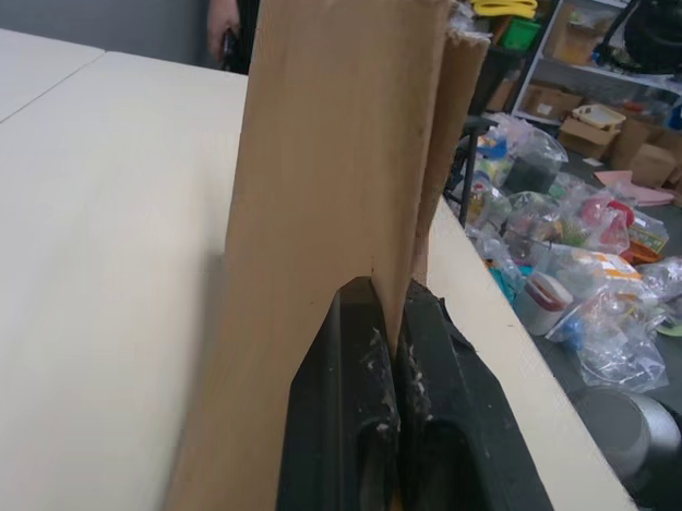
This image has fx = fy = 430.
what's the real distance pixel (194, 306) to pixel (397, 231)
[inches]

8.3 inches.

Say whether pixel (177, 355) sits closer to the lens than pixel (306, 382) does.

No.

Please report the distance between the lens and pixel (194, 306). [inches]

10.1 inches.

